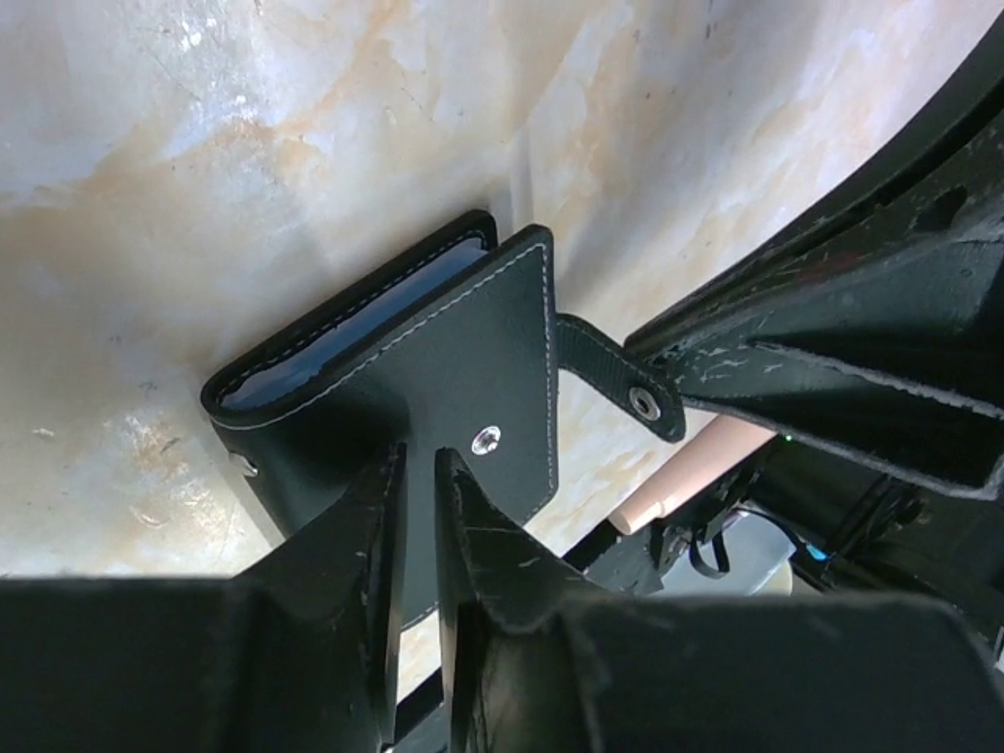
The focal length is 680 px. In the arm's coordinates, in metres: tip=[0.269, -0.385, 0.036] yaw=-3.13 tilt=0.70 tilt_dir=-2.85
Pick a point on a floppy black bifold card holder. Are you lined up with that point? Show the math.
Floppy black bifold card holder: at (416, 364)
Where the gripper would land, going straight down: (409, 458)
Gap right in the image ≈ 0.002 m
Gap up in the image ≈ 0.024 m
Image right, in the arm's axes = (cos(yaw), sin(yaw)) = (cos(-3.13), sin(-3.13)) = (-1.000, -0.012)
Image up, in the arm's axes = (-sin(yaw), cos(yaw)) = (0.012, -1.000)
Move = gap right * image right + gap up * image up = 0.002 * (-1.000, -0.012) + 0.024 * (0.012, -1.000) = (-0.002, -0.024) m
Goal = tip + move = (0.269, -0.385) + (-0.002, -0.024) = (0.267, -0.409) m
Distance to move = sqrt((-0.002)^2 + (-0.024)^2) = 0.024 m
Lined up (within 0.02 m)? 0.024 >= 0.02, so no
